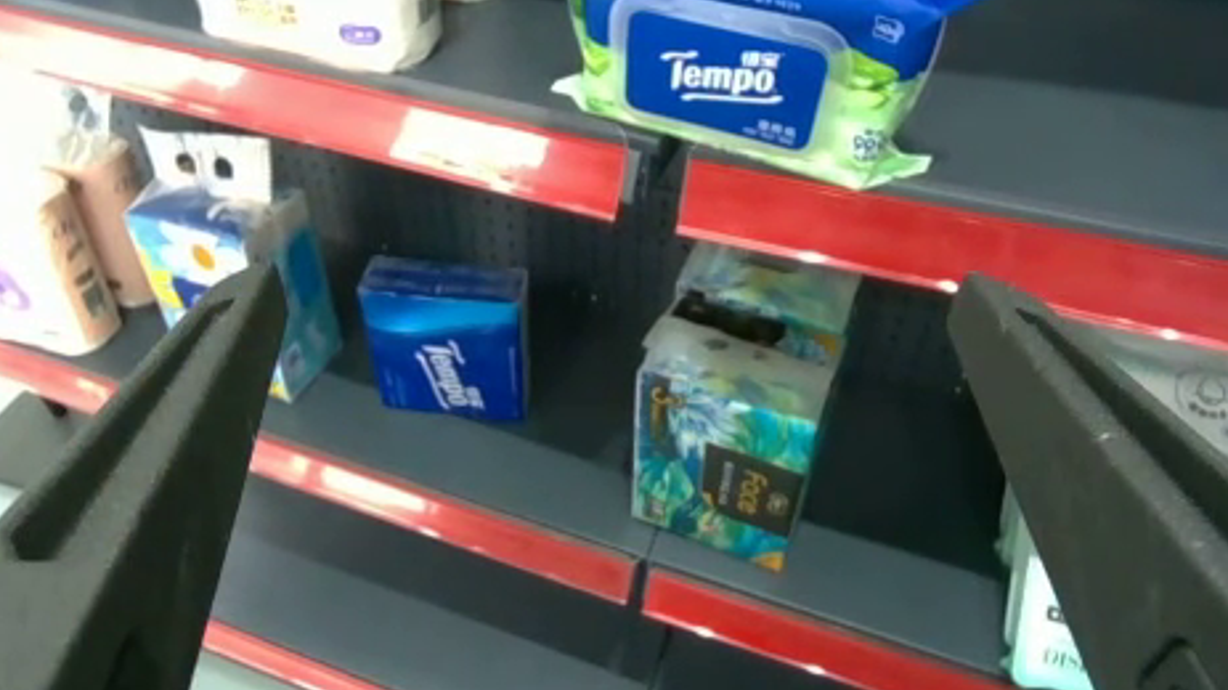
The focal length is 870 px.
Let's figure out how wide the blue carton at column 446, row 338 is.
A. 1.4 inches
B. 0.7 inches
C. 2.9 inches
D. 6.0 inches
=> D. 6.0 inches
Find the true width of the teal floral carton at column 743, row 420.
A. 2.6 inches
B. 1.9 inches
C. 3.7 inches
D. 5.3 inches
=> D. 5.3 inches
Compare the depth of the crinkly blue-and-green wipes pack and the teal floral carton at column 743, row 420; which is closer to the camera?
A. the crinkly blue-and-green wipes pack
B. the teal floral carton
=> A. the crinkly blue-and-green wipes pack
